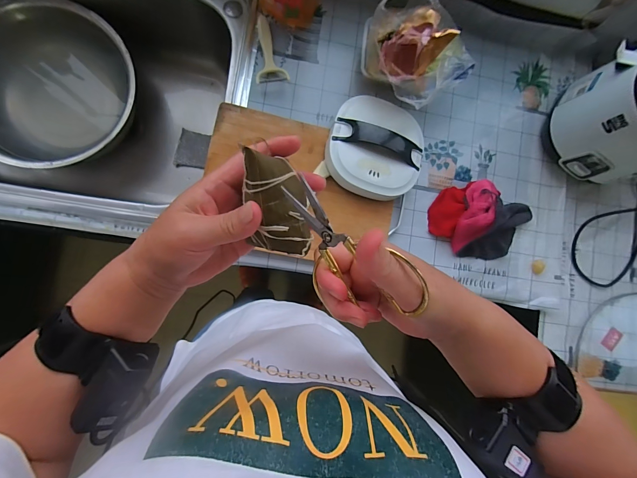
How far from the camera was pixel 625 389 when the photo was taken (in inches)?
23.32

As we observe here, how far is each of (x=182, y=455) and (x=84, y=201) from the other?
0.517m

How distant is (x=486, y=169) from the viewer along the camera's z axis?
0.594 metres

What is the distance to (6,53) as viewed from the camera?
60.2 cm

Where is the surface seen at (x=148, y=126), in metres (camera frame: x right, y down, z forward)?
(-0.416, -0.275, 0.731)

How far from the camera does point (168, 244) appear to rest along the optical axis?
208 millimetres

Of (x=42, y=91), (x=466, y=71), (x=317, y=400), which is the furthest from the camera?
(x=42, y=91)

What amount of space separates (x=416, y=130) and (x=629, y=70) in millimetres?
317

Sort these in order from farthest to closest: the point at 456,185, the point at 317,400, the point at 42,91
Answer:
the point at 42,91, the point at 456,185, the point at 317,400

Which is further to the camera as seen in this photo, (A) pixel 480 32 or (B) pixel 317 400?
(A) pixel 480 32

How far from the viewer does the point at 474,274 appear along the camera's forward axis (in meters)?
0.582

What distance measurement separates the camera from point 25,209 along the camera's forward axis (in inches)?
19.35

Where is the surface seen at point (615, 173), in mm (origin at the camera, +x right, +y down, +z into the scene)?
(535, -119, 540)

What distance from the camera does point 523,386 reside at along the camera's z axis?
218 millimetres

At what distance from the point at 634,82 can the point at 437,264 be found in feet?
1.279

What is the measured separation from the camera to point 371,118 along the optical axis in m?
0.534

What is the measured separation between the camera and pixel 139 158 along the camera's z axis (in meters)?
0.763

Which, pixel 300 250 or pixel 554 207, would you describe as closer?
pixel 300 250

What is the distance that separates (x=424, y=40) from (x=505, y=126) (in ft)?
0.908

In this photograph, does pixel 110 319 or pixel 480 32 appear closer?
pixel 110 319

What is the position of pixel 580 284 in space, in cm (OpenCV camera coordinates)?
(52.5, 9.0, 60.2)

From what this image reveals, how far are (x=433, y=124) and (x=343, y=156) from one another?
222 mm

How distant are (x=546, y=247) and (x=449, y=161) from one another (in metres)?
0.256
